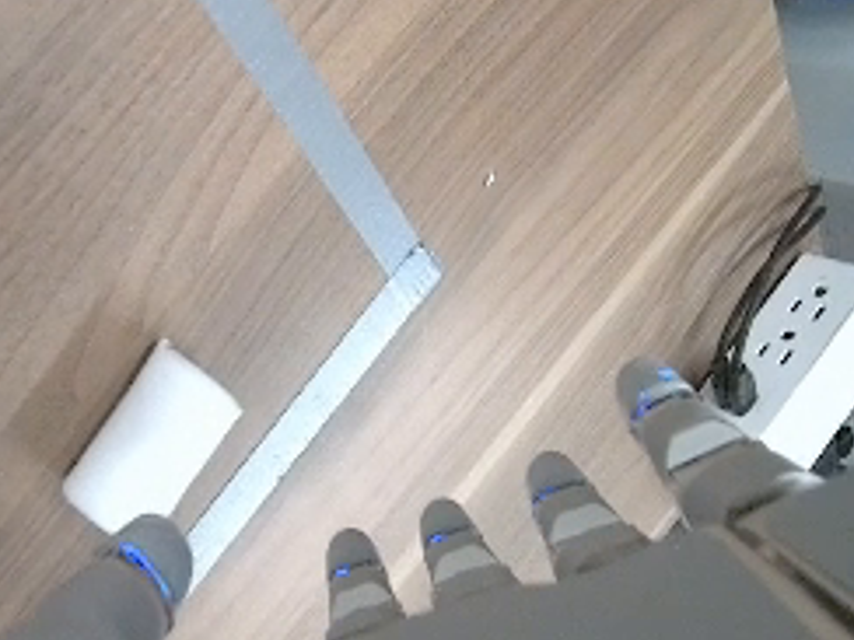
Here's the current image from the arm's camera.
is there a white roll here
Reply YES or NO. YES
At which pixel can you see the power strip, and how far away, in inches? Write "None" for anything that's not in the picture. (813, 344), 16 in
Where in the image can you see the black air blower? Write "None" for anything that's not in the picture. None
